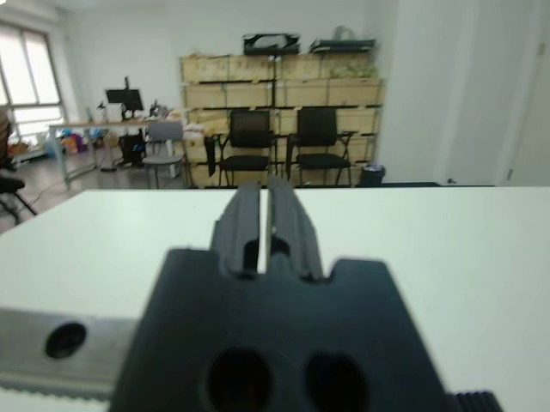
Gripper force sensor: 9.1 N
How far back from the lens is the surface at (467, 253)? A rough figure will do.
0.4 meters.
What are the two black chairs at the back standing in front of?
They are standing in front of a stack of wooden crates.
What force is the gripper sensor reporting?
The gripper force sensor is reporting 9.1 N.
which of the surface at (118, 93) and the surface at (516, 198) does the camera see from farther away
The surface at (118, 93).
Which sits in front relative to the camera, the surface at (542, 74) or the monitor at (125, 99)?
The surface at (542, 74).
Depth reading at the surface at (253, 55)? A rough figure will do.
2.5 meters.
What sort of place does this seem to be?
An office or workshop room
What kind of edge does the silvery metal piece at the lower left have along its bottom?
A toothed, ridged edge
